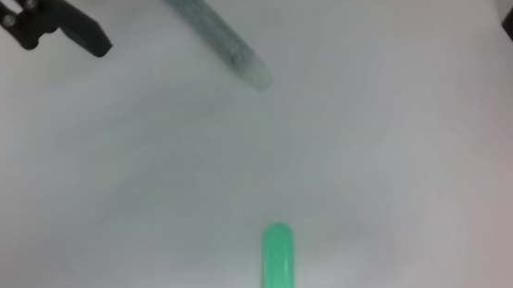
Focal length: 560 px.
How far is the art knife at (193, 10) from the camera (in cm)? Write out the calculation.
True size ≈ 1.5 cm
Opposite edges: (185, 19), (204, 1)
Size in the image = sqrt((204 - 185)^2 + (19 - 1)^2) = 26 px
Distance from the camera = focal length * true size / size in the image = 560 * 1.5 / 26 = 32.3 cm
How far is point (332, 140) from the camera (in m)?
0.303
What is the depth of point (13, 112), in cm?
33.2
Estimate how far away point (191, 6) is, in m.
0.328
